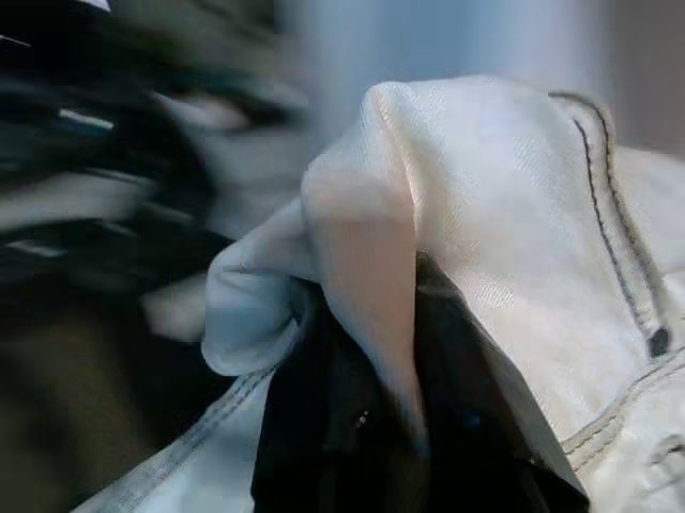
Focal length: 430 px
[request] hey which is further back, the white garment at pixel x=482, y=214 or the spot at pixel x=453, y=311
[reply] the white garment at pixel x=482, y=214
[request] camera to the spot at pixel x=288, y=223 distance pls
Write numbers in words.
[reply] seventy-nine millimetres
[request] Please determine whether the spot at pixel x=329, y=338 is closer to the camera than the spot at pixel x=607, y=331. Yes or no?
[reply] yes
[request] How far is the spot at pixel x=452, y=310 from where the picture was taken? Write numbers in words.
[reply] sixty-four millimetres
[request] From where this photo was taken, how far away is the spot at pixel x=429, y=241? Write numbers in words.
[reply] ninety-three millimetres
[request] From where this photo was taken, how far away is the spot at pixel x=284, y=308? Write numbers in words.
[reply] ninety-nine millimetres
